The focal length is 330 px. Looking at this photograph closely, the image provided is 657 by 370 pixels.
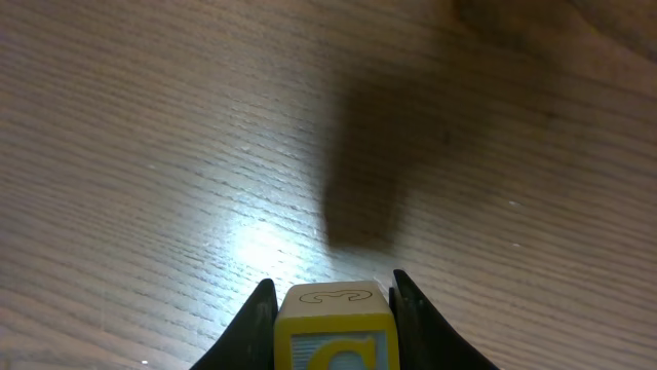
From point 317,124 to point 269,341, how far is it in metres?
0.079

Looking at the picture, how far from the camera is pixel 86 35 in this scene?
0.126 metres

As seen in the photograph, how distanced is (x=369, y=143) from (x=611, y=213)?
99 millimetres

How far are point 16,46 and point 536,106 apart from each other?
0.200m

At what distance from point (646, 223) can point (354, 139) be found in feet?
0.390

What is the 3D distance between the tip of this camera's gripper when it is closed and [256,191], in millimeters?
58

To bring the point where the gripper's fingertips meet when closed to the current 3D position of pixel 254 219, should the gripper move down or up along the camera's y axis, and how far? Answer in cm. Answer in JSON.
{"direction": "up", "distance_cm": 2.0}

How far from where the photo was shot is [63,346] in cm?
15.5

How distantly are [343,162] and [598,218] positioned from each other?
10.3 centimetres

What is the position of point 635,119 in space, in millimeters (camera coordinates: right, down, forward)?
(115, -24, 122)

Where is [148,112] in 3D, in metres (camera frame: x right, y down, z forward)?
(-0.070, -0.028, 0.131)

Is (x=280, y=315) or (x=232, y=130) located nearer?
(x=280, y=315)

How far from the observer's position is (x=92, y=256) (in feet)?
0.475

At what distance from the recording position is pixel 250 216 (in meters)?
0.137

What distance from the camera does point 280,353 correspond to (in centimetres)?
7.6

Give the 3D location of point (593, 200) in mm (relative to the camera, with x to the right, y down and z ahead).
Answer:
(105, 7, 129)

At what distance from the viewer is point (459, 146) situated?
127 mm

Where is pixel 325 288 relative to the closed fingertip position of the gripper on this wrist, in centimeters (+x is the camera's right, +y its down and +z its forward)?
(0.0, -0.4, 0.3)

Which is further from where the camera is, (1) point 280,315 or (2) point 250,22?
(2) point 250,22

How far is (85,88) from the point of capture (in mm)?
130

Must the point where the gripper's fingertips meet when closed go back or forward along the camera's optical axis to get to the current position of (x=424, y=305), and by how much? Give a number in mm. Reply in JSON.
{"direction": "back", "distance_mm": 22}

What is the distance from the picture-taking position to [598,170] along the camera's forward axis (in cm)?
12.6

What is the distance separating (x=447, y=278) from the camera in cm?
13.8
